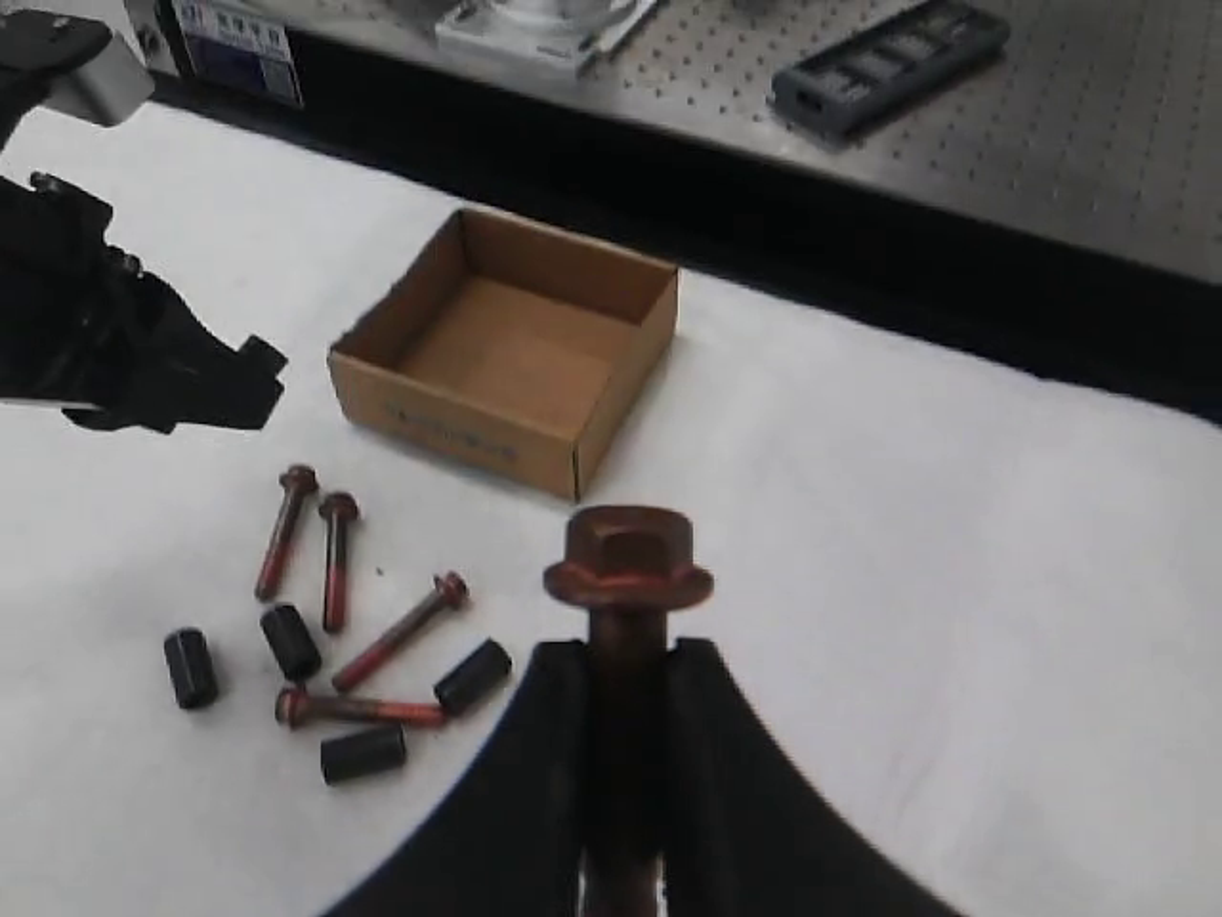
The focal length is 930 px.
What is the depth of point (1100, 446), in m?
0.538
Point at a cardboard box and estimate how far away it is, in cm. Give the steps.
Position in the image: (459, 430)
Endpoints: (379, 300), (643, 390)
Span in pixels = √((643 − 379)² + (390 − 300)²) = 279 px
Real span ≈ 16.2 cm
Depth = focal length × real span ÷ span in pixels = 930 × 16.2 ÷ 279 = 54.0 cm
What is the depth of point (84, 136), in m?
0.713
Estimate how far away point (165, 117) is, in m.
0.733
